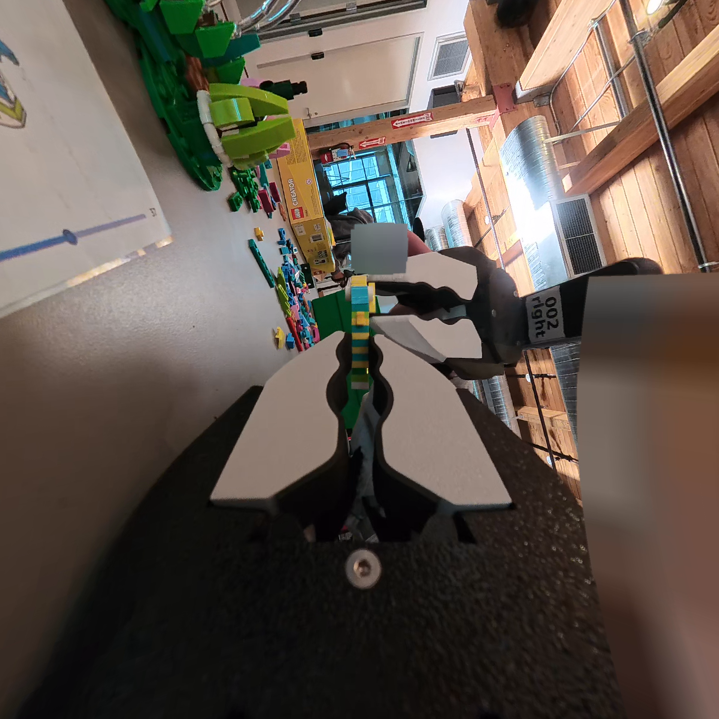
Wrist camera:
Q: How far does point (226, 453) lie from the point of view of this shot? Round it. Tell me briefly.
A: Its depth is about 7 cm.
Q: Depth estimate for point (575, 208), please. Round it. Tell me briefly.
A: Estimated at 245 cm.
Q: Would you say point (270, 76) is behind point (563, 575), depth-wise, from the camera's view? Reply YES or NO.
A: YES
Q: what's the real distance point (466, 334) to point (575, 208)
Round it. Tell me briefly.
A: About 305 cm apart.
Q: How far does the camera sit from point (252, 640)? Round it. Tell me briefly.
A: Approximately 4 cm.
